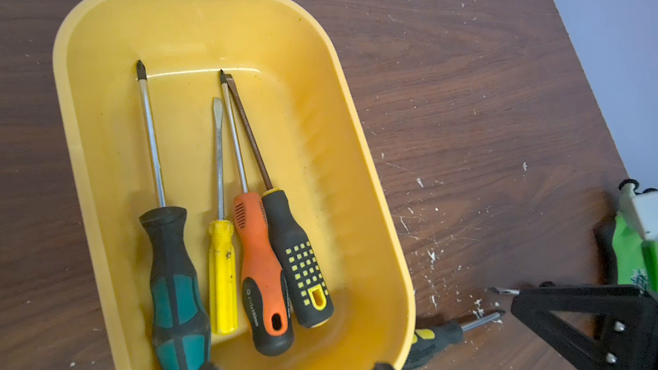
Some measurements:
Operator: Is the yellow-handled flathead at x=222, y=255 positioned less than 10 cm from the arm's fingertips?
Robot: Nope.
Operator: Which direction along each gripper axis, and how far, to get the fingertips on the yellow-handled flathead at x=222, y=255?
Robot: 4.6 cm left, 4.2 cm down, 10.4 cm forward.
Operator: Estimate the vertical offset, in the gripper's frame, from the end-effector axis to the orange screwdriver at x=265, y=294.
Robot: 5.7 cm down.
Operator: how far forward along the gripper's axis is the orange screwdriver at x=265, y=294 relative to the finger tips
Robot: Approx. 8.6 cm.
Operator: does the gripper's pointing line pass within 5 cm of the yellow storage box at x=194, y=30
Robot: Nope.
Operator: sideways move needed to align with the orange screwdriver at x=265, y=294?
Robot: 1.7 cm left.
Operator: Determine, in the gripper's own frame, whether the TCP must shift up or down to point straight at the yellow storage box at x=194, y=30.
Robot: Up.
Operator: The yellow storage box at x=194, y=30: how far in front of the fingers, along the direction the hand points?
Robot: Approx. 18.4 cm.
